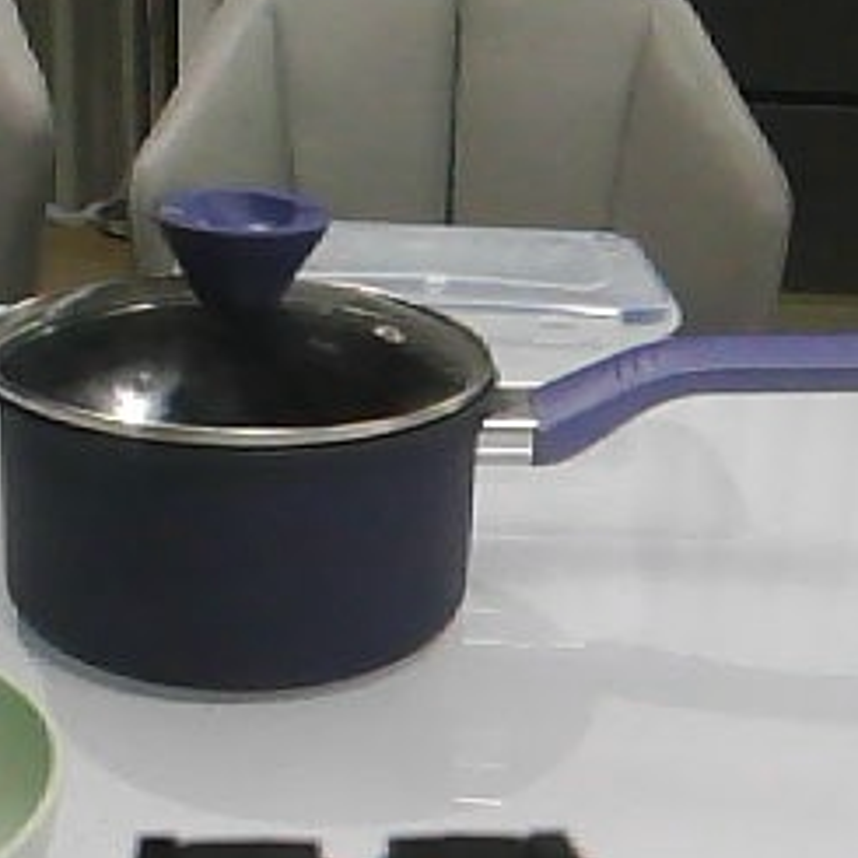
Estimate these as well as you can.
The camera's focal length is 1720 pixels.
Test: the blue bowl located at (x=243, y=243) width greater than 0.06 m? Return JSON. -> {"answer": false}
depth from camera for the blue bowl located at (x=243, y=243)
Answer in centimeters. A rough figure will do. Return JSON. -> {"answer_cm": 54}
